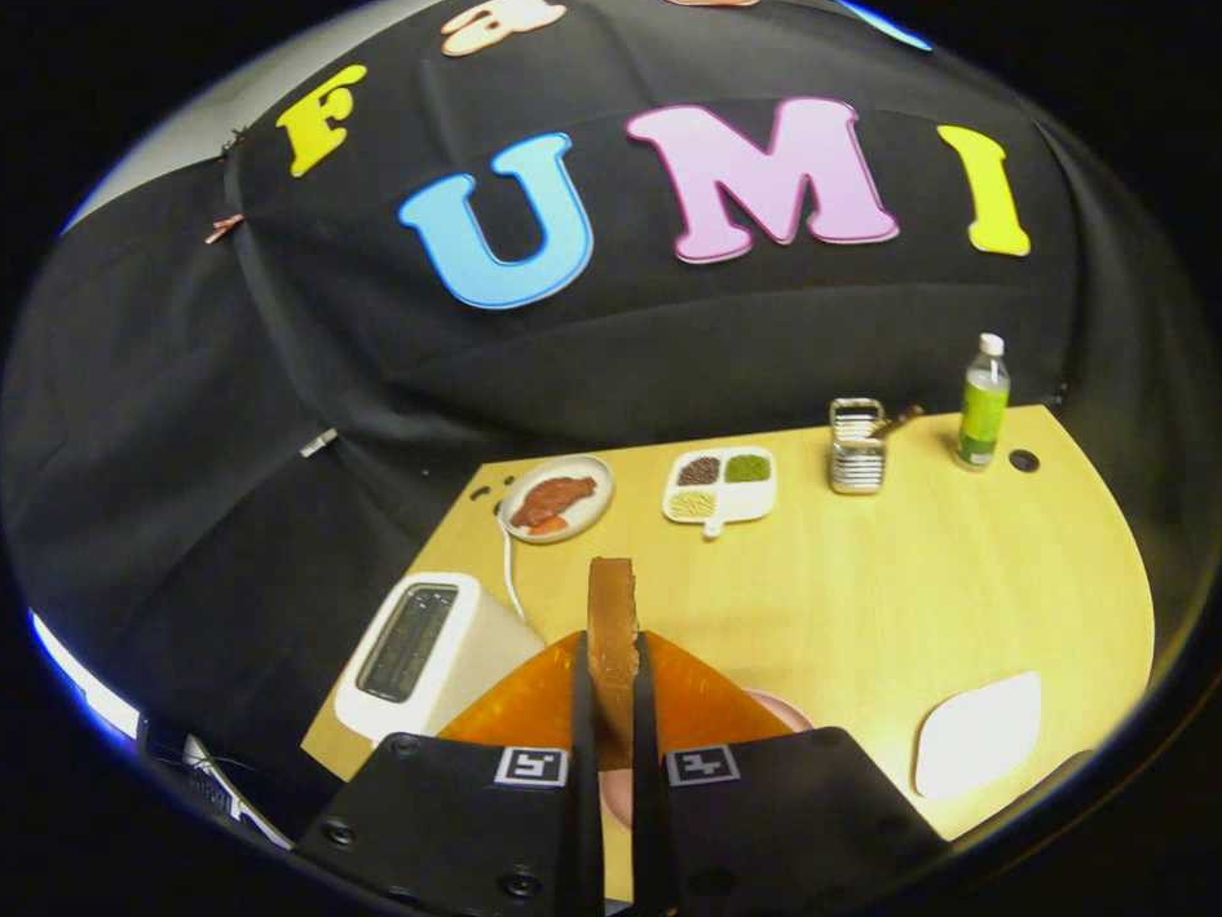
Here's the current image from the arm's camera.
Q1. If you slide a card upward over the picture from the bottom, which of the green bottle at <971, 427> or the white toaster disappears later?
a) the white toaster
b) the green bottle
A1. b

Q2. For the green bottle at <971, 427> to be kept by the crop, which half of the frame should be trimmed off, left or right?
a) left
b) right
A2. a

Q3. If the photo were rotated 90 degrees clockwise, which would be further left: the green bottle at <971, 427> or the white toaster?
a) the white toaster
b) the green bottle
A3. a

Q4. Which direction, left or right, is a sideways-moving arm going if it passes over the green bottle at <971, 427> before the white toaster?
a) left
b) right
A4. a

